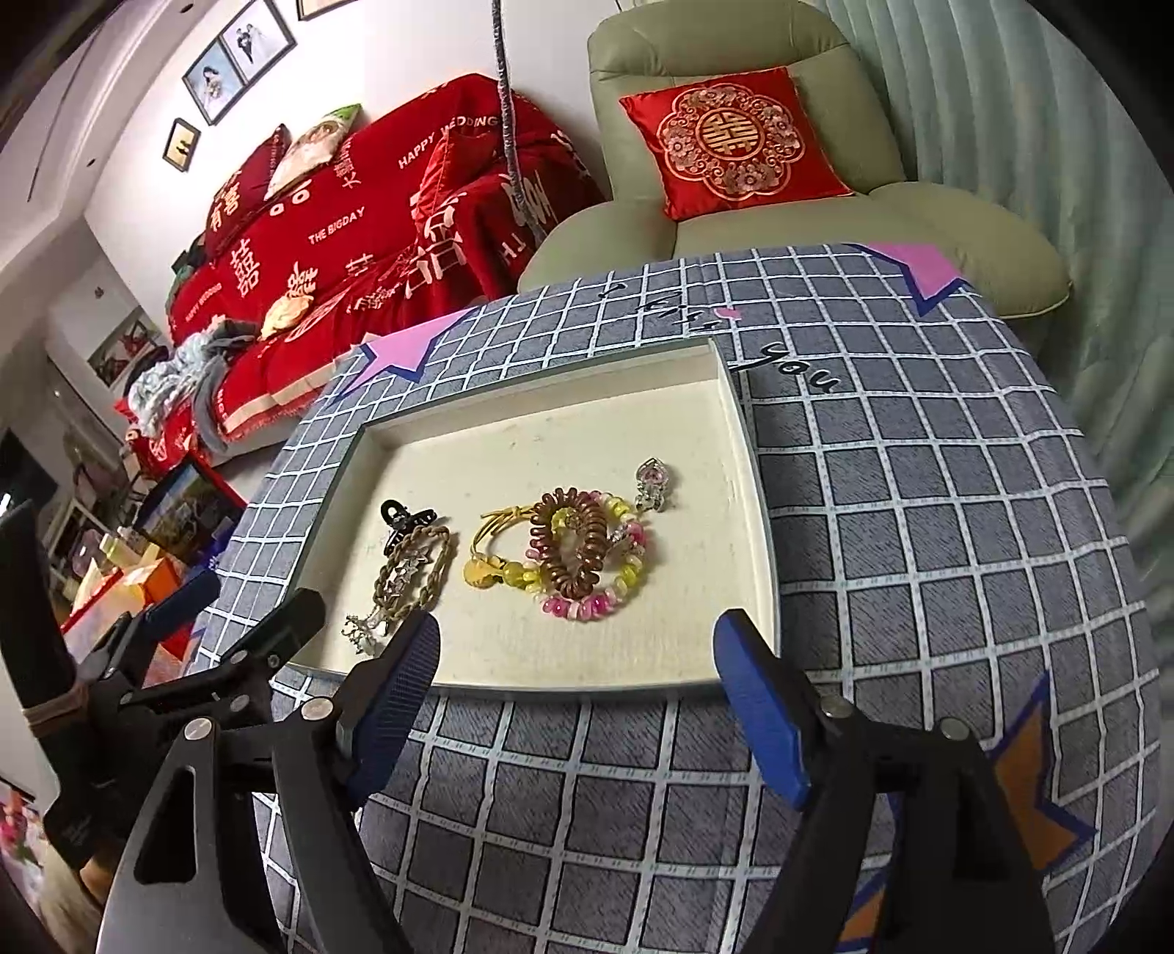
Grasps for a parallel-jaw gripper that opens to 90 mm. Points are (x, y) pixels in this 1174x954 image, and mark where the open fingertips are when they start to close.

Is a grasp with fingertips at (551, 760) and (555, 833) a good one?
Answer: No

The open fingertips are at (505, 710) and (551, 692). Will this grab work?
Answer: No

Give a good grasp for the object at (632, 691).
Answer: [[572, 730], [576, 677]]

